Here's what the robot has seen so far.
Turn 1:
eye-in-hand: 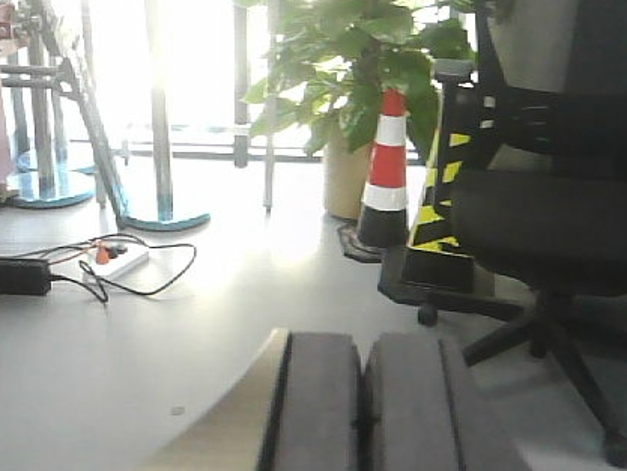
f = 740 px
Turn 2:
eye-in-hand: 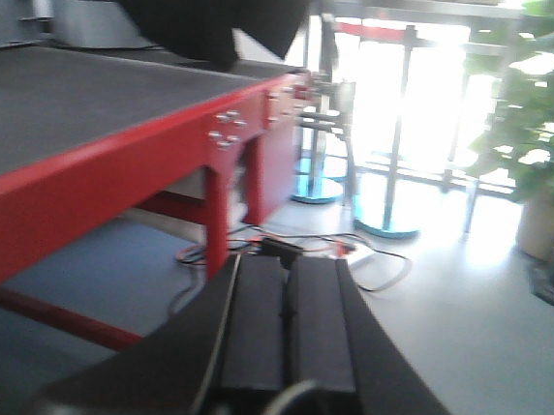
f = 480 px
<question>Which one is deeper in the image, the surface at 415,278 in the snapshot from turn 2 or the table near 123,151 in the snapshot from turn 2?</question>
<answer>The surface at 415,278 in the snapshot from turn 2 sits farther back.</answer>
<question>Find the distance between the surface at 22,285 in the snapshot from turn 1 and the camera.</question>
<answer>Somewhere near 2.03 m.</answer>
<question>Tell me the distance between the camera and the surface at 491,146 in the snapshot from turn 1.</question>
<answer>1.75 m.</answer>
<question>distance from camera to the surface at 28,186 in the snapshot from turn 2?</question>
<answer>Its depth is about 0.48 m.</answer>
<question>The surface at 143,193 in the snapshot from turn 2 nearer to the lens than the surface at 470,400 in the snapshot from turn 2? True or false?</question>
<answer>true</answer>
